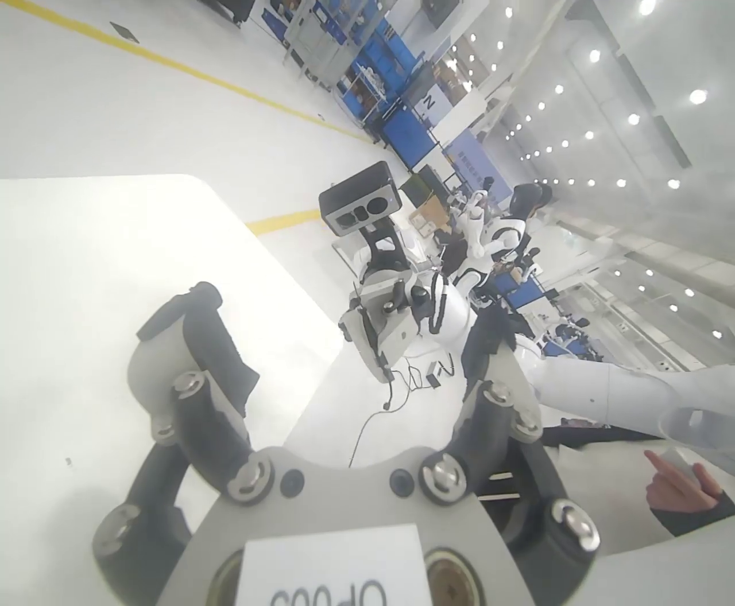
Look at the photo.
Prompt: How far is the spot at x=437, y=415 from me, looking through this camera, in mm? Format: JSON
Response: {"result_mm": 2112}

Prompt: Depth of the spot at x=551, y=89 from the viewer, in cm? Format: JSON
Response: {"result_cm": 556}

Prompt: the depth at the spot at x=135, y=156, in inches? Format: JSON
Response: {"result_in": 53}

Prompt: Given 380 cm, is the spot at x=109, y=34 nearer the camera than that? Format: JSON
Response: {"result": true}

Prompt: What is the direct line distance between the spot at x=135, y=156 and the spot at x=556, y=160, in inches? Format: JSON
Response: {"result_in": 327}

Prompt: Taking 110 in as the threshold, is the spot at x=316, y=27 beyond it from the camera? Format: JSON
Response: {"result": true}

